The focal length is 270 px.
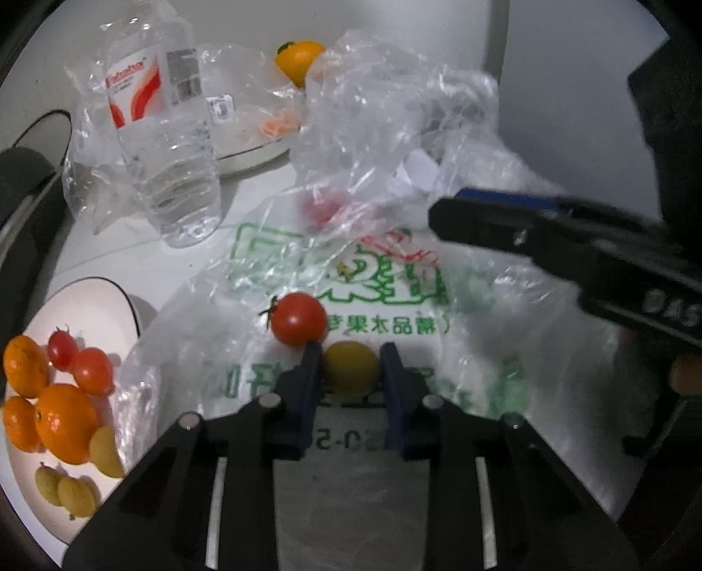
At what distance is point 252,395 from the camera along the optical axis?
4.56 inches

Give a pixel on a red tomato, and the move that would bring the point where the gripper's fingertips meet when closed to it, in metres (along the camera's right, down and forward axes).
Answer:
[299, 319], offset (-0.022, -0.019, -0.011)

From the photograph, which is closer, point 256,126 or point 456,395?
point 456,395

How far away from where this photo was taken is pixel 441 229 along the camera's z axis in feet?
0.33

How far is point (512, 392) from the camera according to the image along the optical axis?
11.5 cm

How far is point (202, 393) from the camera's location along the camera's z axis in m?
0.10

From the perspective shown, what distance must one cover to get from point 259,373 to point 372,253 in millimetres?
104

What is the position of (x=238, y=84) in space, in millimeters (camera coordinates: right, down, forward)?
(-113, -204, 202)

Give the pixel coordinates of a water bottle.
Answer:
(167, 145)

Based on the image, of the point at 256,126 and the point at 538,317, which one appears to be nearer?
the point at 538,317

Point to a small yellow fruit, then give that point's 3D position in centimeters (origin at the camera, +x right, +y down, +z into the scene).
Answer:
(351, 369), at (0.1, 3.6, 10.8)

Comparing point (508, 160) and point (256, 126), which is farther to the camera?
point (256, 126)

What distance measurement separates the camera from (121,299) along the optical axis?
11.0cm

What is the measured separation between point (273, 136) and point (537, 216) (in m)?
0.24

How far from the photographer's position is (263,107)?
220 mm

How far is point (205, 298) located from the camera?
0.12 meters

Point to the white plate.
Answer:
(88, 299)

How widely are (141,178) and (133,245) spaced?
0.284 feet

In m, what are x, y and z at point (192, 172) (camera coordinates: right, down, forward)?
(-0.109, -0.078, 0.154)

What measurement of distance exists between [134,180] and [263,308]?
13.9 cm

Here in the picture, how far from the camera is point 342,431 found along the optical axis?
0.11 metres
